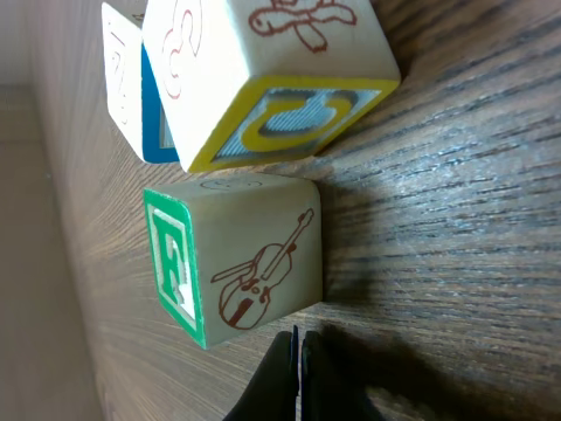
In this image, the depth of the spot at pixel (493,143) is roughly two inches.
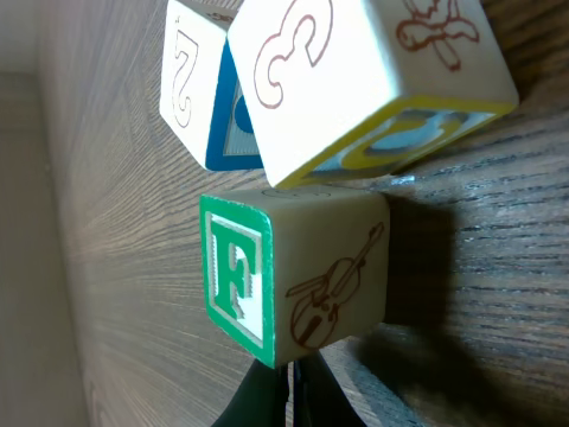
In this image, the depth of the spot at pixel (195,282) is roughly seven inches.
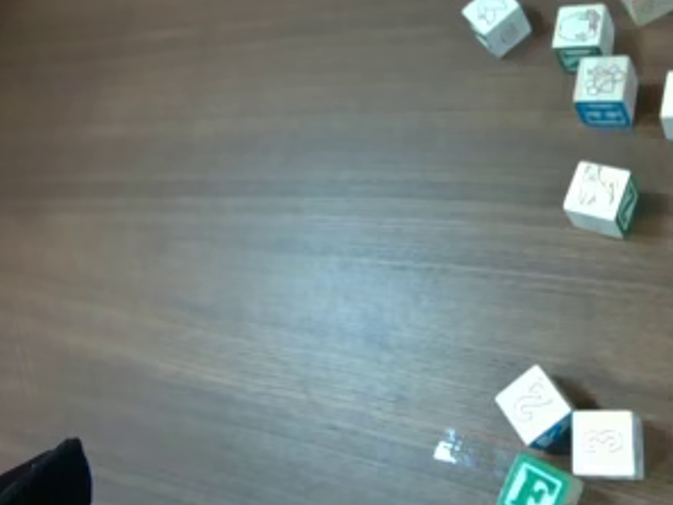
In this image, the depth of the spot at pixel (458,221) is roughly eighteen inches.
